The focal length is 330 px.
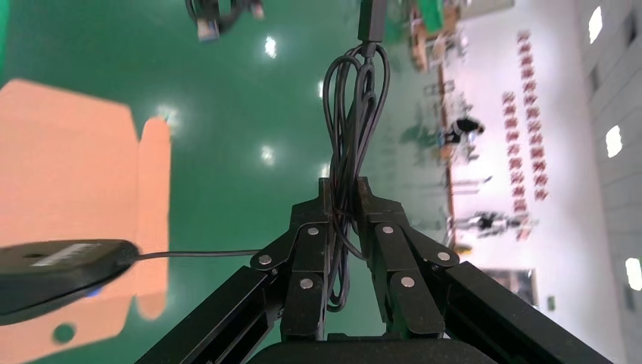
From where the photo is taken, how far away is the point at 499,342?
0.081 metres

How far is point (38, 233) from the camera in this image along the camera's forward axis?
39.5cm

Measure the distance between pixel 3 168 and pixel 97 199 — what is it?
104 mm

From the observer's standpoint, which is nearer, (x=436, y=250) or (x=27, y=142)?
(x=436, y=250)

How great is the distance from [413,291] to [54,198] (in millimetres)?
485

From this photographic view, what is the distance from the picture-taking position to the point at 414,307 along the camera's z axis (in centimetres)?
8.0

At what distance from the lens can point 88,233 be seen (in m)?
0.441

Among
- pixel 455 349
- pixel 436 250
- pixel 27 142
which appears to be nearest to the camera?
pixel 455 349

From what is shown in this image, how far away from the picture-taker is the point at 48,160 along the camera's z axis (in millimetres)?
408

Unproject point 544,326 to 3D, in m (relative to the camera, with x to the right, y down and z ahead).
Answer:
(0.051, 0.032, 0.075)

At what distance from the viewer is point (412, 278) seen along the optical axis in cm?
8.9

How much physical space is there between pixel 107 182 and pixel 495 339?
0.524 m

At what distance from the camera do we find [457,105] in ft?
16.870

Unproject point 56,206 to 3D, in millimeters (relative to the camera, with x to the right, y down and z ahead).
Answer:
(-336, 26, 411)

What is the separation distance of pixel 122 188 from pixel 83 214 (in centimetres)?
6.3

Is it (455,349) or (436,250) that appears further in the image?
(436,250)

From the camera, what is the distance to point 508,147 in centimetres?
498.3
